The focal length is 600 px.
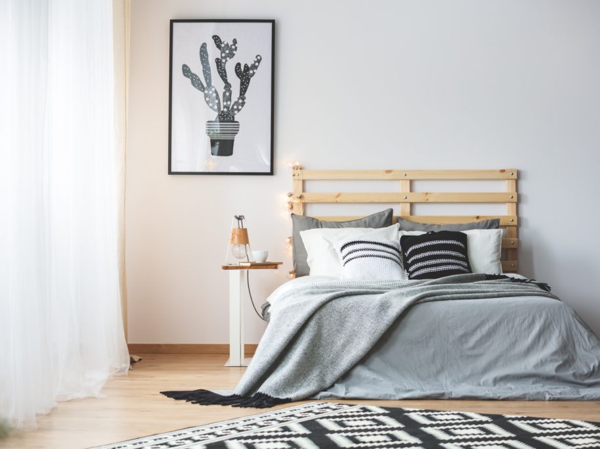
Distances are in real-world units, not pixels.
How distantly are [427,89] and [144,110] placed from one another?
6.55ft

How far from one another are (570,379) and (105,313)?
232 cm

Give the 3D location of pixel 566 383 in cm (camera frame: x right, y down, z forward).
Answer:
(120, 72, 270)

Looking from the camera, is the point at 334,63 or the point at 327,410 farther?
the point at 334,63

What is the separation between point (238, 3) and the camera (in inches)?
168

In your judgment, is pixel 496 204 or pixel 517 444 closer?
pixel 517 444

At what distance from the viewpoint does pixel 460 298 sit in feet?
9.53

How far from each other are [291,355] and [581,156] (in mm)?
2651

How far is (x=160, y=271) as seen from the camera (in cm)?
420

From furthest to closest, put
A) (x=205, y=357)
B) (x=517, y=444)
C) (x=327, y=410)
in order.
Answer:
(x=205, y=357), (x=327, y=410), (x=517, y=444)

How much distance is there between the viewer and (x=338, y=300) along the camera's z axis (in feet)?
9.34

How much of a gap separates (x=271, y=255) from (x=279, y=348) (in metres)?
1.45

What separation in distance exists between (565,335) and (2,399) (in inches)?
93.4

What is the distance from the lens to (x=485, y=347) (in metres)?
2.77

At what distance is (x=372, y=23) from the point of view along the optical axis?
4.24m

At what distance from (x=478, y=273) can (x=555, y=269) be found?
818 mm

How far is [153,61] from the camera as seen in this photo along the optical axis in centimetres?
426

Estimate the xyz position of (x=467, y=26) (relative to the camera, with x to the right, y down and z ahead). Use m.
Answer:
(1.18, -1.40, 4.22)

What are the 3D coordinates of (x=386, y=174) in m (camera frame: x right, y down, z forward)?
(0.60, -0.35, 4.17)

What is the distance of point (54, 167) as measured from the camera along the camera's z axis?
2.78 m

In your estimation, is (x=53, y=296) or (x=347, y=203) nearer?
(x=53, y=296)

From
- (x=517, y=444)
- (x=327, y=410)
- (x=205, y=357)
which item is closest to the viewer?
(x=517, y=444)

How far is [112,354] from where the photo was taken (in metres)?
3.28
